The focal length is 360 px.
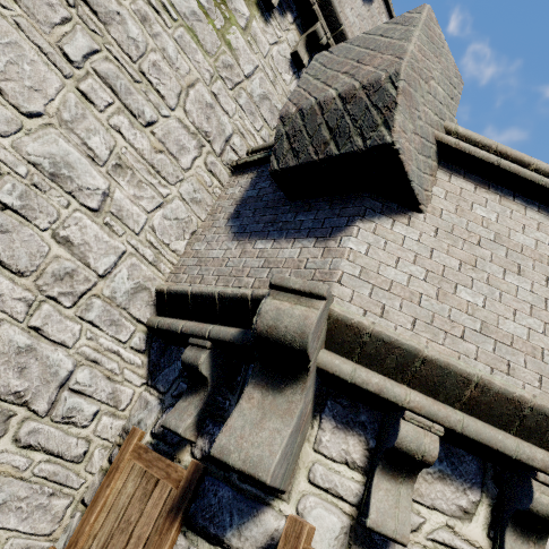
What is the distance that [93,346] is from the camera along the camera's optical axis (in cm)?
373

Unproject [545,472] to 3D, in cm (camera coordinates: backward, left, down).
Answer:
(-275, -203, 149)

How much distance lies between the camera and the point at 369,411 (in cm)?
308

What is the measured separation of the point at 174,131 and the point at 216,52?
56.8 inches

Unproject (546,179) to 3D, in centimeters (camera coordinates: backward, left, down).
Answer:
(-357, -267, -94)

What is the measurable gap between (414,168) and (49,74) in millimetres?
3514

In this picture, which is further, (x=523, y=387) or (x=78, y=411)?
(x=78, y=411)

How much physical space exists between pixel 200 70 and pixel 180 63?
32 cm

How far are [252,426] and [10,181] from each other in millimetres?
2958

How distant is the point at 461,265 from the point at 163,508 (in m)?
3.31

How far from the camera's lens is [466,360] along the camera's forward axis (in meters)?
2.88

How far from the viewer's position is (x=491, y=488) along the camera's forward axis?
2.98 m

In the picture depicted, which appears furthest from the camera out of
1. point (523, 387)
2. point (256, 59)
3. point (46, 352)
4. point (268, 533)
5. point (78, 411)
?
point (256, 59)

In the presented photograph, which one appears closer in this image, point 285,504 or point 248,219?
point 285,504

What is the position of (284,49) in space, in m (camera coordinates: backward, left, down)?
(-6.04, -0.17, -3.78)

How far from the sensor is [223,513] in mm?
2772

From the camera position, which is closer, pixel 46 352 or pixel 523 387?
pixel 523 387

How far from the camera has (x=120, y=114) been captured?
155 inches

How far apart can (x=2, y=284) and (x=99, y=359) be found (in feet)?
3.78

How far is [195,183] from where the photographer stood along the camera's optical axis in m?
4.68

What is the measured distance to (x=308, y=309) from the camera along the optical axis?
2694mm

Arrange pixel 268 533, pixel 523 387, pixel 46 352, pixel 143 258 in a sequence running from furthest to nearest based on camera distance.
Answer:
1. pixel 143 258
2. pixel 46 352
3. pixel 523 387
4. pixel 268 533

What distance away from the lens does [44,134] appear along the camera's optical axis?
338cm
